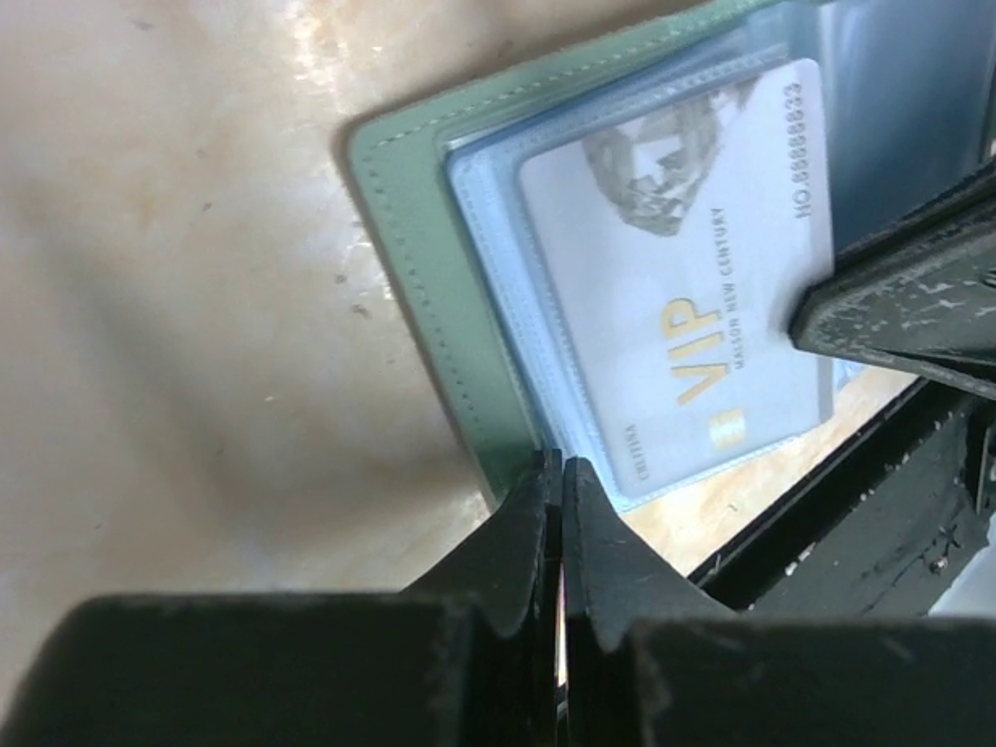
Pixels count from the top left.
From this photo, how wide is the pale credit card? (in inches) 2.2 inches
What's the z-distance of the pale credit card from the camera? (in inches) 5.0 inches
